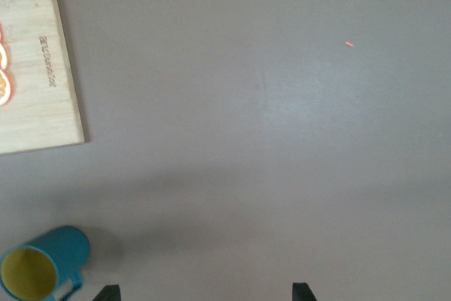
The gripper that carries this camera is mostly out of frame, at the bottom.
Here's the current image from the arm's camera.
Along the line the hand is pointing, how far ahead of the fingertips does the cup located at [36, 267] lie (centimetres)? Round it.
27 centimetres
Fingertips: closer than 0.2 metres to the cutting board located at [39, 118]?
no
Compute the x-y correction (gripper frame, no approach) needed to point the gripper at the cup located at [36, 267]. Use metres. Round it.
left 0.28 metres, then down 0.10 metres
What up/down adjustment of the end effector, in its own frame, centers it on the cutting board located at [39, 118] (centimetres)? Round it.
up 12 centimetres
